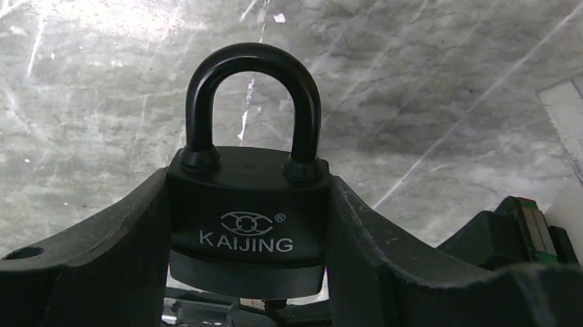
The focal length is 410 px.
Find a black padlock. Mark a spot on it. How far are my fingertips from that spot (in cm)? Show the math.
Where the fingertips would meet: pixel (254, 181), depth ≈ 14.9 cm
Black padlock: pixel (247, 205), depth ≈ 12.7 cm
Forward = object depth − fingertip depth = 12.7 − 14.9 = -2.2 cm
Right of the fingertips ≈ -0.1 cm
Down from the fingertips ≈ 0.5 cm
Distance = √(forward² + right² + down²) = √((-2.2)² + (-0.1)² + 0.5²) = 2.3 cm
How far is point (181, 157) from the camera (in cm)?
13.4
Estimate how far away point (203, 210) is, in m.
0.13
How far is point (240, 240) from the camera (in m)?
0.13
